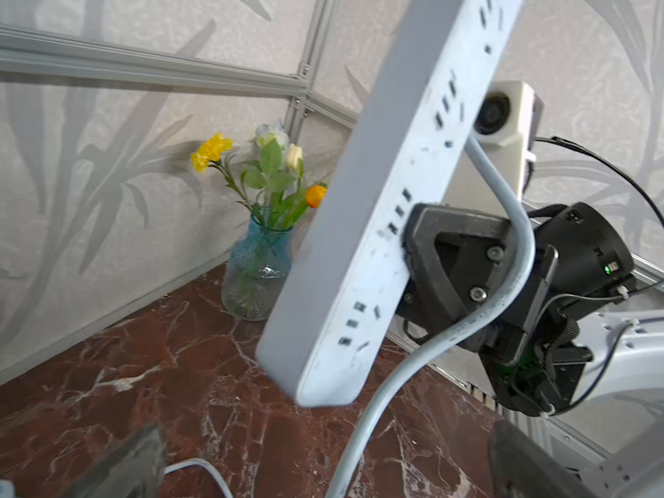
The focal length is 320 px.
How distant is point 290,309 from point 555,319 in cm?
22.4

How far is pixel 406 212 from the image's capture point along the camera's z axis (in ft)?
0.405

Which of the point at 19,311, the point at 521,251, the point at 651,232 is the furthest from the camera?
the point at 651,232

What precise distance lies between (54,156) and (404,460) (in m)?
0.651

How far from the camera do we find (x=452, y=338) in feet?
0.485

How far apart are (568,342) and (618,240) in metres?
0.090

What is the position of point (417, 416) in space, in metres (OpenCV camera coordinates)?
(0.164, 0.301, 0.619)

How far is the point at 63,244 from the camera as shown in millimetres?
445

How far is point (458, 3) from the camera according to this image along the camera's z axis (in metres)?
0.115

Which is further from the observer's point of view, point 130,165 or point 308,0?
point 308,0

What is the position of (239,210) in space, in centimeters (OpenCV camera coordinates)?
(-22.9, -8.9, 79.6)

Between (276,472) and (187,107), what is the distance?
0.539m

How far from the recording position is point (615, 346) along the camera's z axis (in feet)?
0.865

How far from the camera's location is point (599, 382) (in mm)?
264

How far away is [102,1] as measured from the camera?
357mm

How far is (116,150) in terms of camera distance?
1.479 feet

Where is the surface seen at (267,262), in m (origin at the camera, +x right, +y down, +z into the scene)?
(-0.123, 0.024, 0.608)

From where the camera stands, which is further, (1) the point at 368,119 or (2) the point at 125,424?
(2) the point at 125,424

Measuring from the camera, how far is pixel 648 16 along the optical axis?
0.510 metres

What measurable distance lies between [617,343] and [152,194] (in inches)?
24.56

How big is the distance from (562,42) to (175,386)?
2.712 feet

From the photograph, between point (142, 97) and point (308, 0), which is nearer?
point (142, 97)

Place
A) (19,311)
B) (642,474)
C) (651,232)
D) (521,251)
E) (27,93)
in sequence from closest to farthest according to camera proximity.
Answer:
(521,251) < (27,93) < (642,474) < (19,311) < (651,232)
